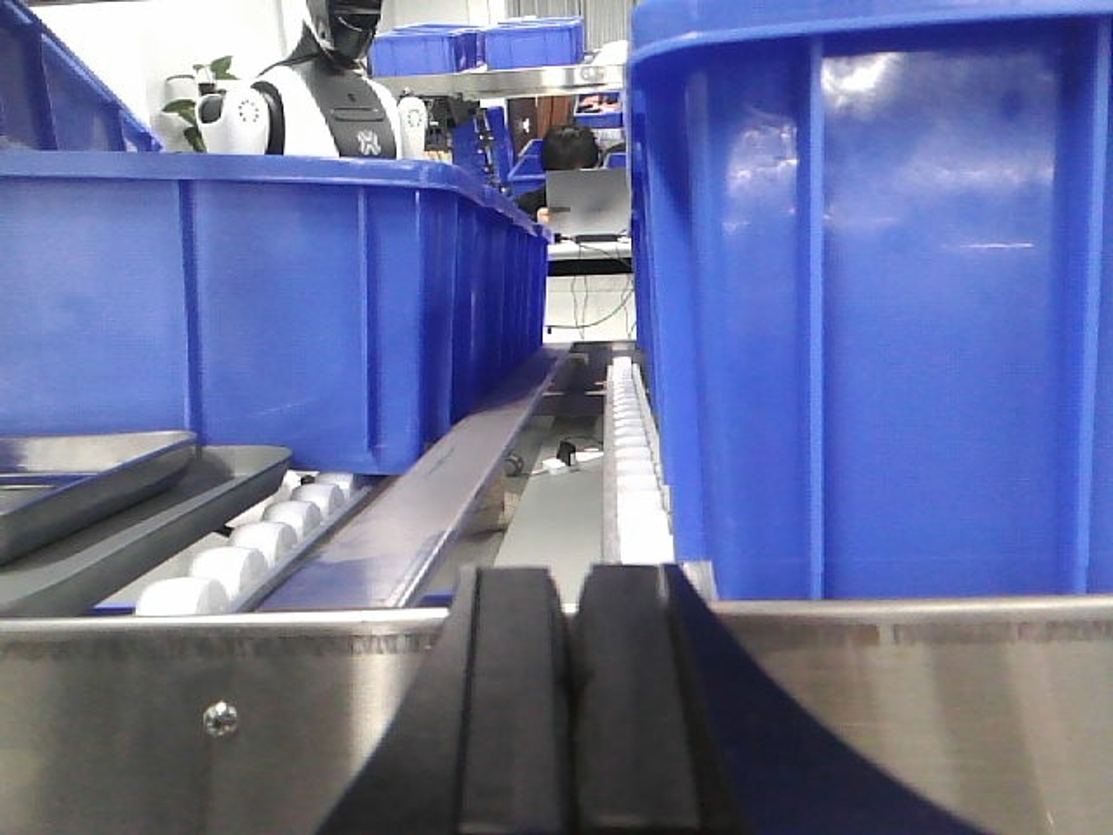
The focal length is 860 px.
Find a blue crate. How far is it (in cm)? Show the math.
Position in the image: (240, 300)
Edges: (264, 441), (271, 156)
Apparent size = √((271 - 264)² + (441 - 156)²) = 285 px
Physical size ≈ 15.6 cm
Distance = focal length · physical size / apparent size = 860 · 15.6 / 285 = 47.1 cm
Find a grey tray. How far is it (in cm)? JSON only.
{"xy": [63, 578], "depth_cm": 29.0}
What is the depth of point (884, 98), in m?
0.206
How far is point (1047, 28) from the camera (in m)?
0.193
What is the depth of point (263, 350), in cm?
47.5
